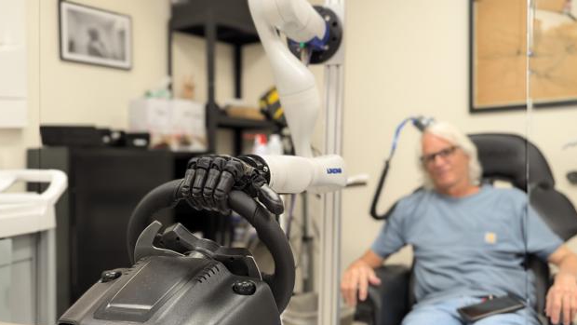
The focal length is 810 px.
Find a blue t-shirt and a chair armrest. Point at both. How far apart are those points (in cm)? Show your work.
Blue t-shirt: at (468, 241), depth ≈ 259.5 cm
Chair armrest: at (384, 305), depth ≈ 249.8 cm
Difference in the image plane ≈ 33.9 cm
Depth difference = 259.5 - 249.8 = 9.7 cm
Total distance = √(difference in the image plane² + depth difference²) = √(33.9² + 9.7²) = 35.3 cm
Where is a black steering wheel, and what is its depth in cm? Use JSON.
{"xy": [240, 208], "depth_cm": 135.8}
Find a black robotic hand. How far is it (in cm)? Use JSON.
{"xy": [226, 179], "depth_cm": 135.7}
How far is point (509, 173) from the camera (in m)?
2.643
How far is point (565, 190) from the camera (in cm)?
254.6
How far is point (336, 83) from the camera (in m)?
2.132
